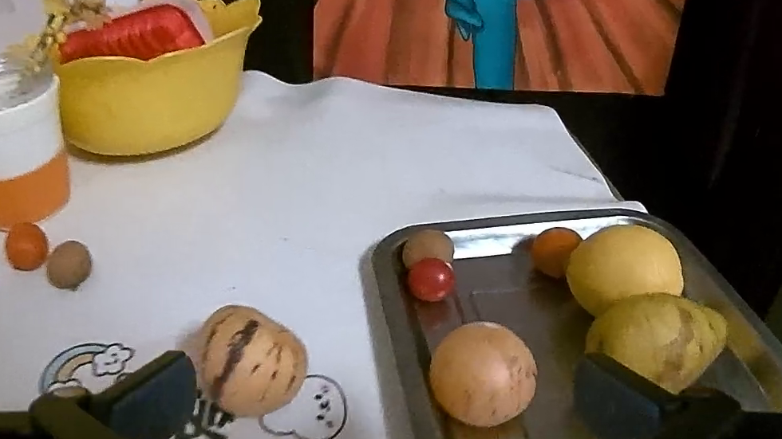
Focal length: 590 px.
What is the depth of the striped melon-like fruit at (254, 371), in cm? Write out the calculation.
Physical span: about 4.5 cm
Endpoints: (254, 309), (254, 416)
Span in pixels = 416 - 309 = 107 px
Distance from the camera = focal length * physical span / span in pixels = 590 * 4.5 / 107 = 24.8 cm
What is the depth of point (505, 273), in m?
0.350
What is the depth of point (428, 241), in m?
0.342
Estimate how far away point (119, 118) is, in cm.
40.7
